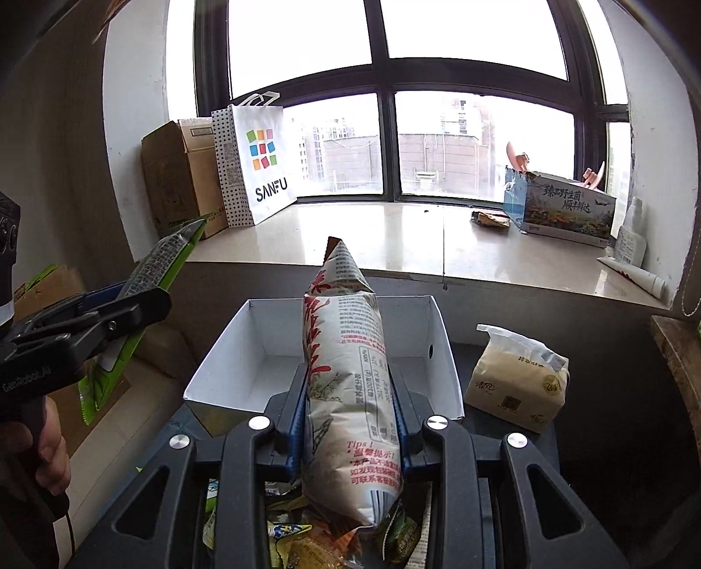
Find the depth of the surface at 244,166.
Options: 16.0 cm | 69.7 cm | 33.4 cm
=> 69.7 cm
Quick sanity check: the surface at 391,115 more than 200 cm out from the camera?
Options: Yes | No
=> No
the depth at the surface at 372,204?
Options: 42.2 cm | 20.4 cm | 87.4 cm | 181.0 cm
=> 87.4 cm
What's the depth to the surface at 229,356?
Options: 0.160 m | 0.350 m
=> 0.350 m
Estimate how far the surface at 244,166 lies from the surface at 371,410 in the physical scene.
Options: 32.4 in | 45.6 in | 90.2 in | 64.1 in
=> 32.4 in
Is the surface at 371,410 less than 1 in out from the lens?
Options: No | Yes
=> No
